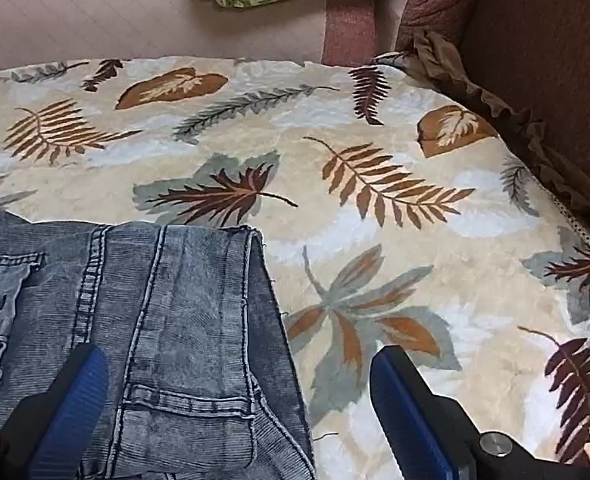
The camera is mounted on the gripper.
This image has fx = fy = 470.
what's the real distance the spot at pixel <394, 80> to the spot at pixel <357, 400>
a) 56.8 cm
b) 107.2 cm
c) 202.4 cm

a)

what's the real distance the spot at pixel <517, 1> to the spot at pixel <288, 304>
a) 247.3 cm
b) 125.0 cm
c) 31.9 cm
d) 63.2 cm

d)

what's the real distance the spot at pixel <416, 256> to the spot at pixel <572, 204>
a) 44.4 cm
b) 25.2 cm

b)

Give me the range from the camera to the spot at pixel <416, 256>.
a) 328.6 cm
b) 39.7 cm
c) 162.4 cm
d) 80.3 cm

b)

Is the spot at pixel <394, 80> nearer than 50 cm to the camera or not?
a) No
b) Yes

a)

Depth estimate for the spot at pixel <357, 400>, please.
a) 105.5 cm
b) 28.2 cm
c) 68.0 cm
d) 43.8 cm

b)

